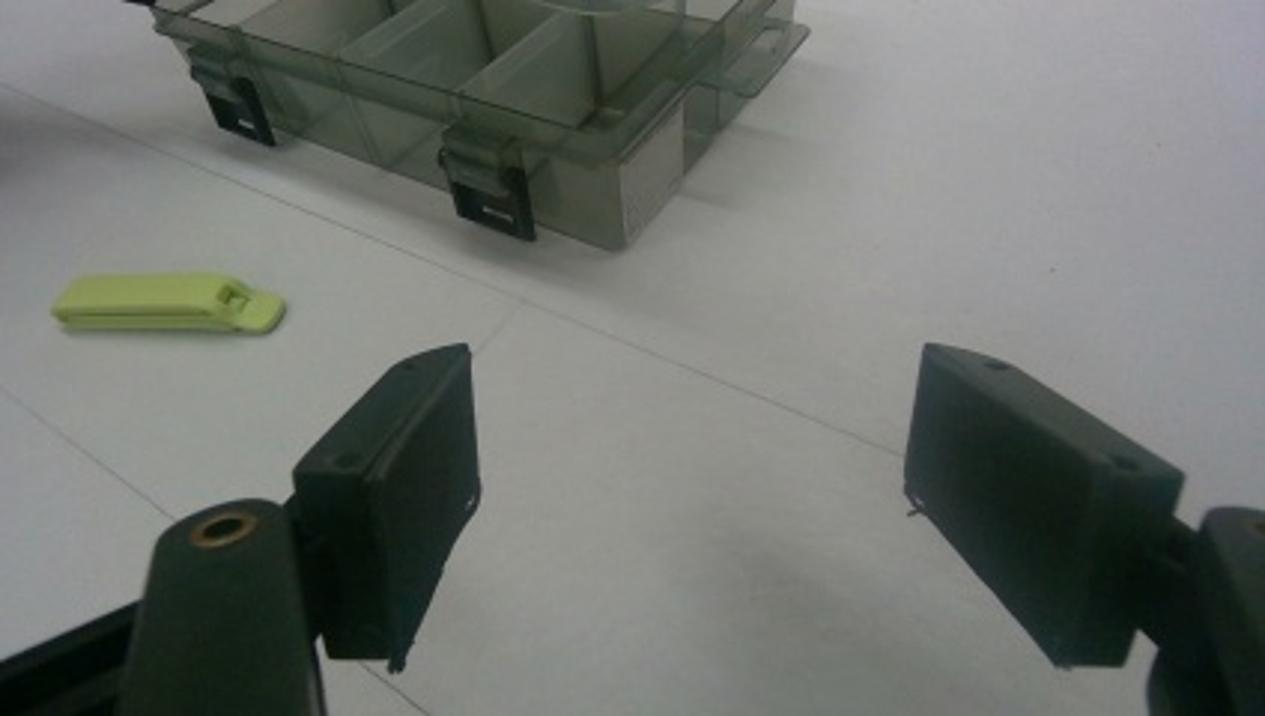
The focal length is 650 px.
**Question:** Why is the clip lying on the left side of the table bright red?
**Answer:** It isn't red; it's yellow-green.

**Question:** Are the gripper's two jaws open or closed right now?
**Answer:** The gripper's jaws are open, with a wide gap between them.

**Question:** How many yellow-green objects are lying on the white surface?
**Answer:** There is one yellow-green object on the surface.

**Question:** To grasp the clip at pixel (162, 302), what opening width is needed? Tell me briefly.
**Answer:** About 1.7 cm across.

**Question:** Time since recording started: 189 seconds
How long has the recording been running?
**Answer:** 189 seconds

